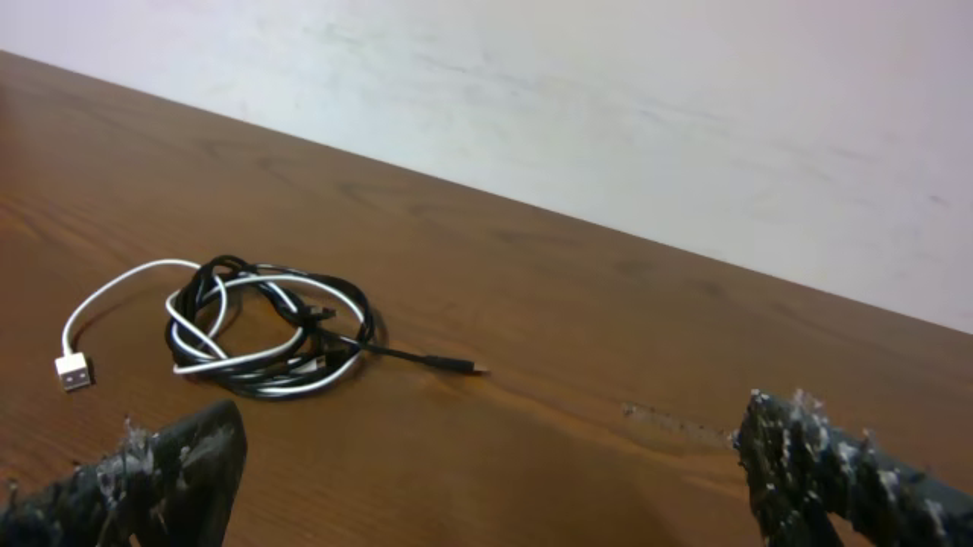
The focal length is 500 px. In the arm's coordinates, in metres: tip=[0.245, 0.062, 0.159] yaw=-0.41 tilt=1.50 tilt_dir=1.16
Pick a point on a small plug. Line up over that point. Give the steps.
Small plug: at (72, 363)
Where the gripper would land: below the picture
Gap right in the picture ≈ -0.224 m
Gap up in the picture ≈ 0.158 m
Picture right, in the arm's axes = (cos(yaw), sin(yaw)) = (cos(-0.41), sin(-0.41)) = (0.917, -0.399)
Picture up, in the arm's axes = (-sin(yaw), cos(yaw)) = (0.399, 0.917)
Move = gap right × picture right + gap up × picture up = -0.224 × (0.917, -0.399) + 0.158 × (0.399, 0.917) = (-0.142, 0.234) m
Goal = tip + move = (0.245, 0.062) + (-0.142, 0.234) = (0.103, 0.296) m
Distance to move = √((-0.142)² + 0.234²) = 0.274 m
Lined up before the move (within 0.02 m)? 0.274 ≥ 0.02, so no
